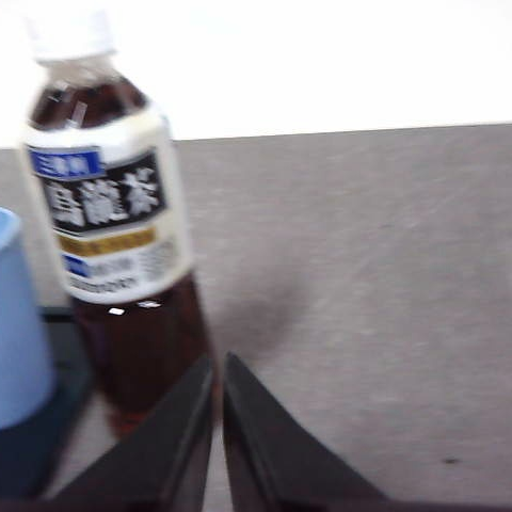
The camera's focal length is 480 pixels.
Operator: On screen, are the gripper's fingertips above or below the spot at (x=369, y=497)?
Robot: The gripper's fingertips appear above the spot at (x=369, y=497) in the camera image.
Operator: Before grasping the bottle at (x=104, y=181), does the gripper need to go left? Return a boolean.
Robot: true
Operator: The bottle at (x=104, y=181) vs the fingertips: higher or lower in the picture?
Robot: The bottle at (x=104, y=181) is higher in the picture.
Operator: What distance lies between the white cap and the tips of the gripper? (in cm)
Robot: The gap is 13.4 centimetres.
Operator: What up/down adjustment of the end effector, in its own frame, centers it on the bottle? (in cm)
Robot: 3.2 centimetres up in the wrist view.
